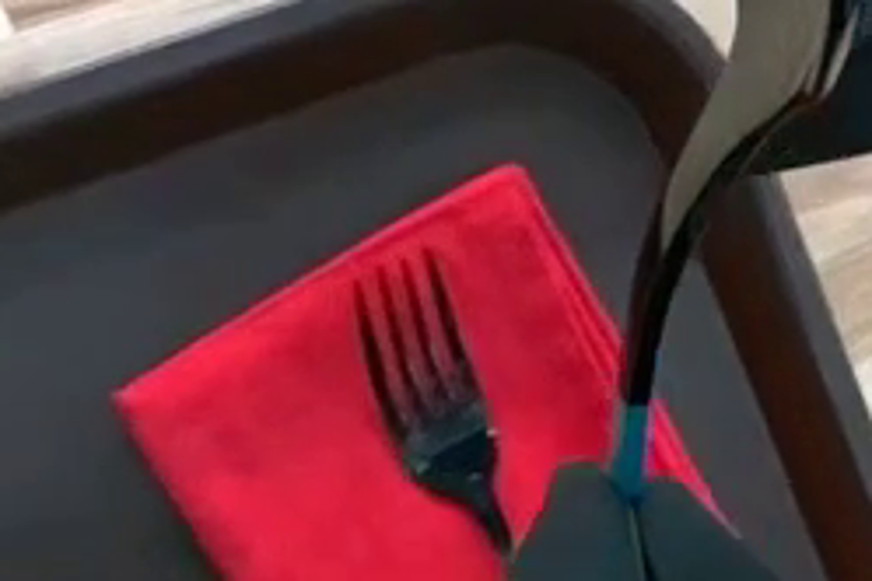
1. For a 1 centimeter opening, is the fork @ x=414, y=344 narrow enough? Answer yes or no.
No
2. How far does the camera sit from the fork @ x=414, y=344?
28.2 centimeters
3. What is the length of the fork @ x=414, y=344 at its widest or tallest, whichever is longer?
6.3 centimeters
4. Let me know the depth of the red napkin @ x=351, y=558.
27.8 centimeters
